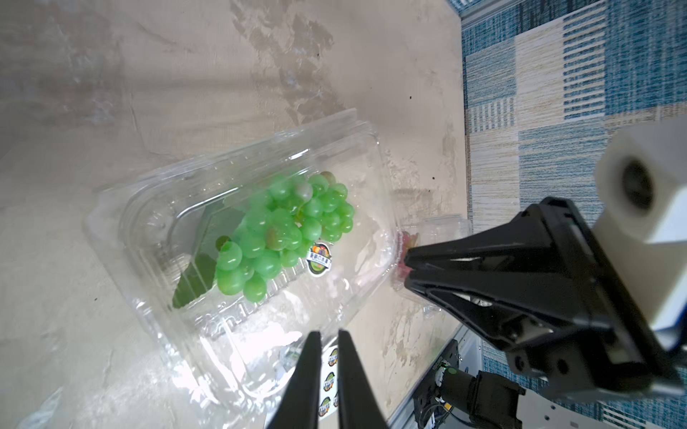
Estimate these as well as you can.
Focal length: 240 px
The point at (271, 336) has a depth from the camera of 23.1 centimetres.
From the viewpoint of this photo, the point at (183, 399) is 18.3 centimetres away.
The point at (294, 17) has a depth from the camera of 25.1 centimetres.
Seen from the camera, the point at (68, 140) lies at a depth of 14.1 centimetres.
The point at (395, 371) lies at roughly 39.0 centimetres from the camera.
